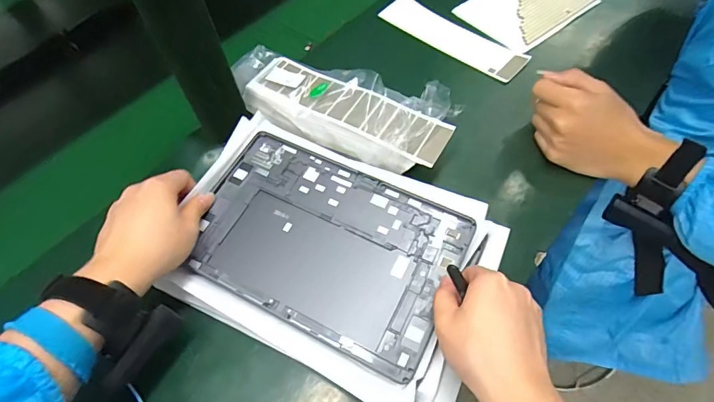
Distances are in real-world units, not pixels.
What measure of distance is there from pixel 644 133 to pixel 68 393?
1.767 feet

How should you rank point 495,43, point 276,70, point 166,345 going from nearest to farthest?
1. point 166,345
2. point 276,70
3. point 495,43

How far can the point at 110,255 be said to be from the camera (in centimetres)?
32.9

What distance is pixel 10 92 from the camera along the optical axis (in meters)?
0.60

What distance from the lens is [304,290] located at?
38.8cm

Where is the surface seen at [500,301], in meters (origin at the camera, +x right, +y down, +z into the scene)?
(0.106, 0.074, 0.315)

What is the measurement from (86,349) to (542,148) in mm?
453

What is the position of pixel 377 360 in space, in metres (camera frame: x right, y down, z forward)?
(0.018, 0.133, 0.356)

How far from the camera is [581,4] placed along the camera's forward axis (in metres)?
0.61

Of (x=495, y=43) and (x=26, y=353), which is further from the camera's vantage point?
(x=495, y=43)

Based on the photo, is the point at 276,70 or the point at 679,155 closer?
the point at 679,155

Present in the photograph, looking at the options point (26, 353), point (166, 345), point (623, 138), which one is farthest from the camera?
point (623, 138)

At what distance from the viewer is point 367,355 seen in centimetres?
35.8

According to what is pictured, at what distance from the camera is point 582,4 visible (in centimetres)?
61.5

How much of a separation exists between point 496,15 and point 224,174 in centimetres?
44.6

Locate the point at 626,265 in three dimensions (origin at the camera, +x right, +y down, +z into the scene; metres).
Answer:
(0.336, 0.081, 0.530)

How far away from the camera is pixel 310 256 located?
0.40 m

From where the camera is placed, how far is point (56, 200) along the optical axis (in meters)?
0.45

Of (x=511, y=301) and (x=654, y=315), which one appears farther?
(x=654, y=315)

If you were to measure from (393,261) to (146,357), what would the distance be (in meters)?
0.23

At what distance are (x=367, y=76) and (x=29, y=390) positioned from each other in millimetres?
385

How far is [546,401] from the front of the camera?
0.28 metres

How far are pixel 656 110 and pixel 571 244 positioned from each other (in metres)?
0.19
